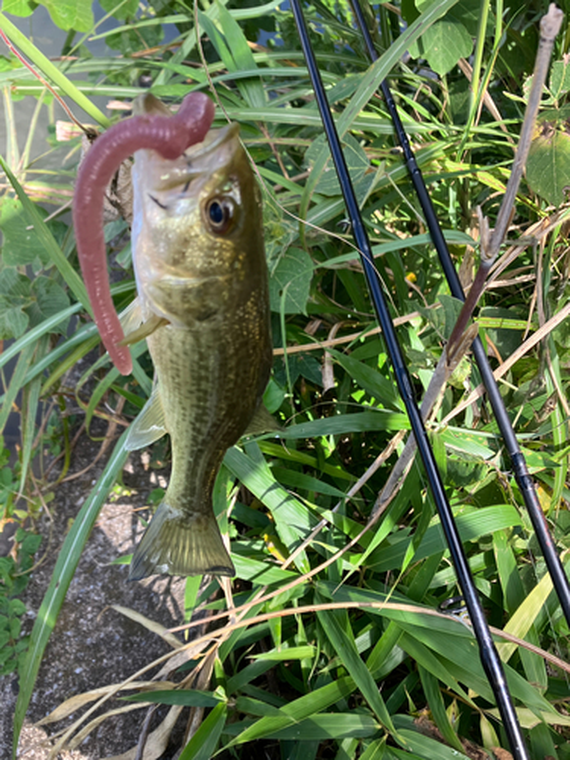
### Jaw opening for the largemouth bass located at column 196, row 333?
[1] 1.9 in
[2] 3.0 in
[1] 1.9 in

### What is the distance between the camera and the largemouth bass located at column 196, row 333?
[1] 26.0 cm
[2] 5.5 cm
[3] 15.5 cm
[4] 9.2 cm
[1] 26.0 cm

